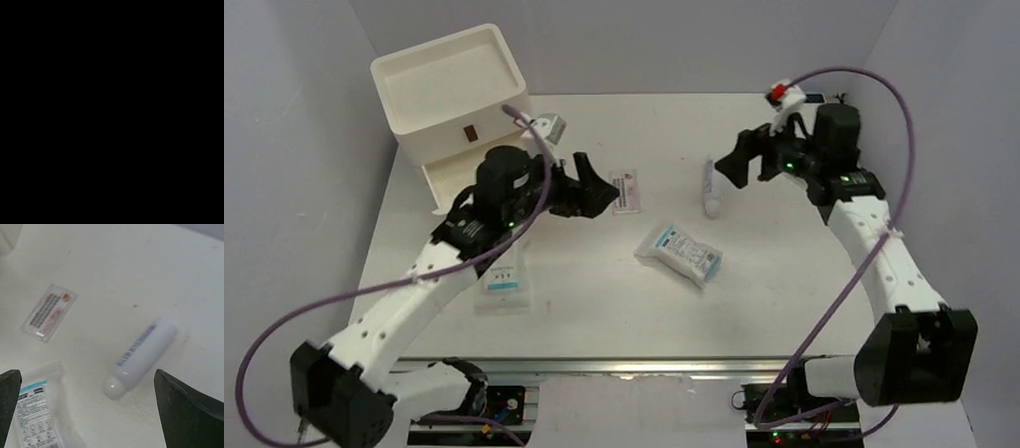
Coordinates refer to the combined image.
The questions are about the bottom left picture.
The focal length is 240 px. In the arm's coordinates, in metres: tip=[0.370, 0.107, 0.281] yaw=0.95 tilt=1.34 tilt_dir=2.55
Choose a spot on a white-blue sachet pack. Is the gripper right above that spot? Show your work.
White-blue sachet pack: at (40, 424)
Spot straight below the gripper: (117, 428)
Offset right in the image ~ -0.114 m
Offset up in the image ~ 0.002 m
Image right, in the arm's axes = (cos(yaw), sin(yaw)) = (cos(0.95), sin(0.95)) = (0.582, 0.813)
Image up, in the arm's axes = (-sin(yaw), cos(yaw)) = (-0.813, 0.582)
Move = offset right * image right + offset up * image up = -0.114 * (0.582, 0.813) + 0.002 * (-0.813, 0.582) = (-0.068, -0.092) m
Target = tip + move = (0.370, 0.107) + (-0.068, -0.092) = (0.302, 0.015) m
Distance to move = sqrt((-0.068)**2 + (-0.092)**2) = 0.114 m
Lined up (within 0.02 m)? 0.114 >= 0.02, so no
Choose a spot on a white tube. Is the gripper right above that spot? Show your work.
White tube: at (142, 357)
Spot straight below the gripper: (117, 428)
Offset right in the image ~ 0.048 m
Offset up in the image ~ 0.108 m
Image right, in the arm's axes = (cos(yaw), sin(yaw)) = (cos(0.95), sin(0.95)) = (0.582, 0.813)
Image up, in the arm's axes = (-sin(yaw), cos(yaw)) = (-0.813, 0.582)
Move = offset right * image right + offset up * image up = 0.048 * (0.582, 0.813) + 0.108 * (-0.813, 0.582) = (-0.060, 0.102) m
Target = tip + move = (0.370, 0.107) + (-0.060, 0.102) = (0.310, 0.209) m
Distance to move = sqrt((-0.060)**2 + 0.102**2) = 0.118 m
Lined up (within 0.02 m)? 0.118 >= 0.02, so no
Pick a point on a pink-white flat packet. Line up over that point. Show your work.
Pink-white flat packet: at (49, 311)
Spot straight below the gripper: (117, 428)
Offset right in the image ~ -0.131 m
Offset up in the image ~ 0.233 m
Image right, in the arm's axes = (cos(yaw), sin(yaw)) = (cos(0.95), sin(0.95)) = (0.582, 0.813)
Image up, in the arm's axes = (-sin(yaw), cos(yaw)) = (-0.813, 0.582)
Move = offset right * image right + offset up * image up = -0.131 * (0.582, 0.813) + 0.233 * (-0.813, 0.582) = (-0.266, 0.029) m
Target = tip + move = (0.370, 0.107) + (-0.266, 0.029) = (0.104, 0.136) m
Distance to move = sqrt((-0.266)**2 + 0.029**2) = 0.268 m
Lined up already (within 0.02 m)? 0.268 >= 0.02, so no
